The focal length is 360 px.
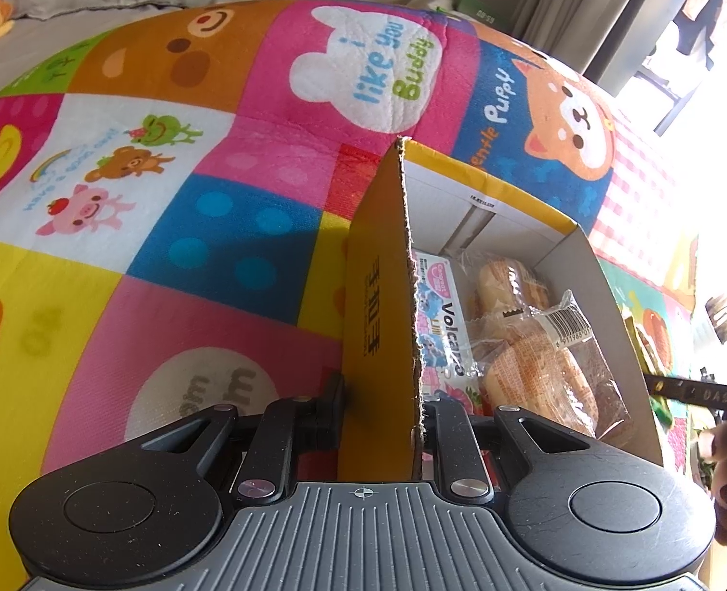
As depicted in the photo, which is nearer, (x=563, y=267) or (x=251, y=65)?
(x=563, y=267)

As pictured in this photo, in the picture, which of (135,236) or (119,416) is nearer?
(119,416)

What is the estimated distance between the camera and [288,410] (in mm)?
90

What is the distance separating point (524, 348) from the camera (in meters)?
0.16

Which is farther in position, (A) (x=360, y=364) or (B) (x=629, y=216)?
(B) (x=629, y=216)

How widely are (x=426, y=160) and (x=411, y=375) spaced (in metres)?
0.14

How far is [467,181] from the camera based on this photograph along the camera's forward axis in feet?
0.68

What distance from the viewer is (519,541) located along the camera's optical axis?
4.4 cm

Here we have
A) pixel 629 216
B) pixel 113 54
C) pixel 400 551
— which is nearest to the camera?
pixel 400 551

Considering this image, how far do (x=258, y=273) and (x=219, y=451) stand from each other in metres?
0.14

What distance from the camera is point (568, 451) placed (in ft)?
0.22

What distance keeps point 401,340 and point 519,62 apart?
377 millimetres

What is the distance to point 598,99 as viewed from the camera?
34.4cm

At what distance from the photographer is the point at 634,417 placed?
14.8 centimetres

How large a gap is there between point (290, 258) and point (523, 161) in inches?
10.33

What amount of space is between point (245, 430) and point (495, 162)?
1.096 ft

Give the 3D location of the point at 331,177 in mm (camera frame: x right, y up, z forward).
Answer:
(-25, 93, 275)

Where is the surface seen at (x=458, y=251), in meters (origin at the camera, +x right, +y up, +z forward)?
(0.067, 0.031, 0.248)

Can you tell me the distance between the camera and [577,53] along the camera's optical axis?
1.757 feet

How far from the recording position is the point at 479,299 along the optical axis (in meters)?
0.21

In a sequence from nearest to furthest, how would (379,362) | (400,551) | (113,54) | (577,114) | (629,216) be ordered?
(400,551)
(379,362)
(113,54)
(577,114)
(629,216)

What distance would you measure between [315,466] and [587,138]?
0.42 meters

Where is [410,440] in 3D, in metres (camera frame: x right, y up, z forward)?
(0.012, -0.038, 0.088)
